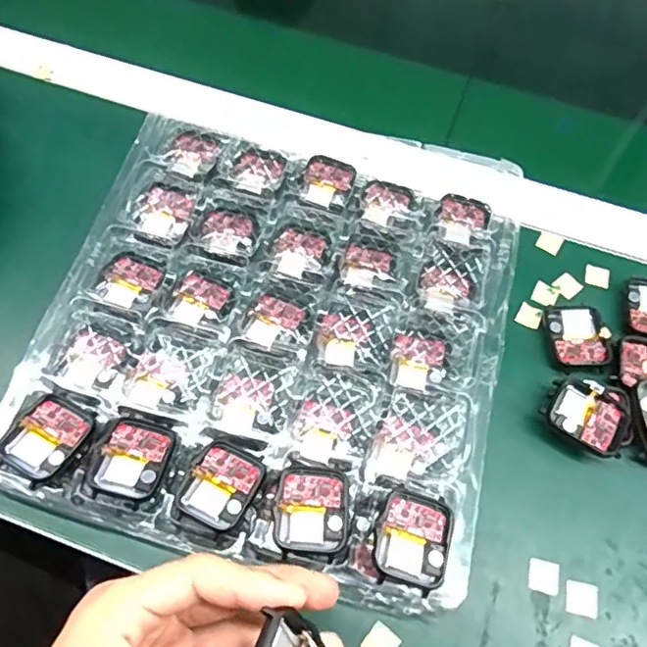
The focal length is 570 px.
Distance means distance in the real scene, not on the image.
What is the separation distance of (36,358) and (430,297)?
0.24 metres

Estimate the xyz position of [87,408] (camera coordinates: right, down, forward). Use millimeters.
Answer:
(-135, 48, 328)

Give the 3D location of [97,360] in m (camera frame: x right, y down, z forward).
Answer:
(-0.136, 0.022, 0.344)

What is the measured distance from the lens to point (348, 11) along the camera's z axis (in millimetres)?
1203

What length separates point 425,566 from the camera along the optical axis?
284mm

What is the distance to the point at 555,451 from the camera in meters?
0.34

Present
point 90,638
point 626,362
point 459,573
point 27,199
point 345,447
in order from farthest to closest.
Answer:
point 27,199 → point 626,362 → point 345,447 → point 459,573 → point 90,638

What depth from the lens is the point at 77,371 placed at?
13.47 inches

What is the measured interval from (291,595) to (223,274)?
0.686 ft

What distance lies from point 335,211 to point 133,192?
0.453 feet

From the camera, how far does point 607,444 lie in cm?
32.8

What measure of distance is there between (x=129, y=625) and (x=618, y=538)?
0.853ft

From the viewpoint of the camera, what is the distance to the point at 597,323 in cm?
37.2

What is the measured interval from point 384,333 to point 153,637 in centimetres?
20.1

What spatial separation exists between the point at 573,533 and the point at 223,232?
28.2 cm

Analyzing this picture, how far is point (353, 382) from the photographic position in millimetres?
338

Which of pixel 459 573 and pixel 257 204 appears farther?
pixel 257 204

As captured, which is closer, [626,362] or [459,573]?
[459,573]

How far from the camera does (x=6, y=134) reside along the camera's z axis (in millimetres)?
424

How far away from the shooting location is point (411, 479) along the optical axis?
0.32 meters

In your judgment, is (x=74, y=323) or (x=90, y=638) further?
(x=74, y=323)

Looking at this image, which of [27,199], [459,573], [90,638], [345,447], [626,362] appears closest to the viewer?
[90,638]

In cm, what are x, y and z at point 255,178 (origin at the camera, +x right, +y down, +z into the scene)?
(-4.8, -10.2, 40.5)
